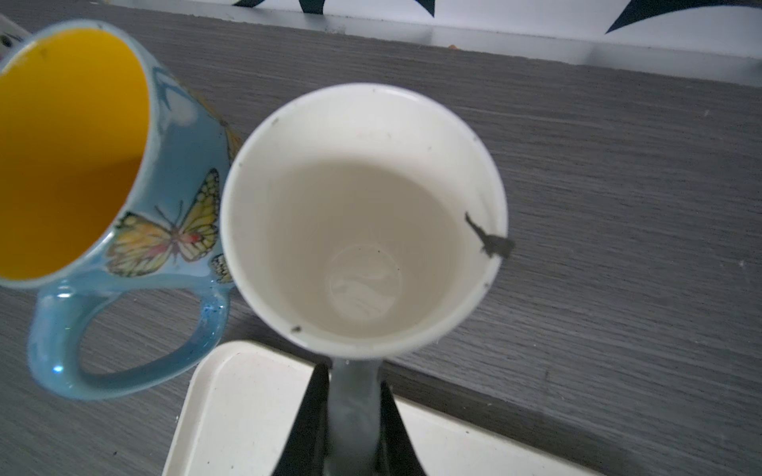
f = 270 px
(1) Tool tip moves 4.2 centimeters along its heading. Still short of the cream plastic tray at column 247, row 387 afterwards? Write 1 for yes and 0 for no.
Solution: 1
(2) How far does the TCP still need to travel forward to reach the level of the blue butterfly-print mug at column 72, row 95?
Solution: 4.8 centimeters forward.
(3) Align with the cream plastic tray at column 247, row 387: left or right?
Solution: Left, that's it.
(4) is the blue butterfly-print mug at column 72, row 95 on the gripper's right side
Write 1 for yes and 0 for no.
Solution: 0
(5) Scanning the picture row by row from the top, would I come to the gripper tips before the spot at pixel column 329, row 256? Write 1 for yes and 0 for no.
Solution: 0.
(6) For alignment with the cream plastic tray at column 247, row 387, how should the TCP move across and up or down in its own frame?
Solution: Shift 7.9 centimeters left and 7.1 centimeters down.
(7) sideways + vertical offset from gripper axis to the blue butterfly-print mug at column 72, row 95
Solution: Move 11.1 centimeters left and 8.9 centimeters up.
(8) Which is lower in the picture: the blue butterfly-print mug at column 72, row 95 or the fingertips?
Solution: In the picture, the fingertips appear lower than the blue butterfly-print mug at column 72, row 95.
